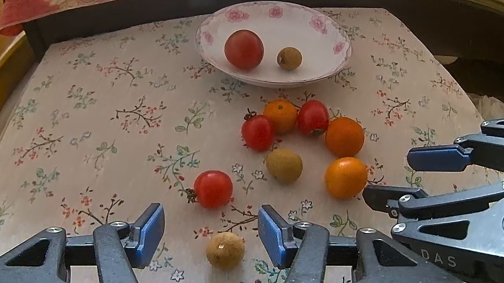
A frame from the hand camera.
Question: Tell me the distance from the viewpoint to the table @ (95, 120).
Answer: Looks like 0.290 m.

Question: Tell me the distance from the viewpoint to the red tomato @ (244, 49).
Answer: Looks like 0.293 m.

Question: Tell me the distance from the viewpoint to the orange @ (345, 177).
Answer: Looks like 0.203 m.

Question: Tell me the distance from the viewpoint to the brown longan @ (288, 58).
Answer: Looks like 0.305 m.

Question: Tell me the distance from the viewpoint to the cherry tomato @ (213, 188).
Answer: Looks like 0.209 m.

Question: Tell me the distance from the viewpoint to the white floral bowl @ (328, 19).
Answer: Looks like 0.331 m.

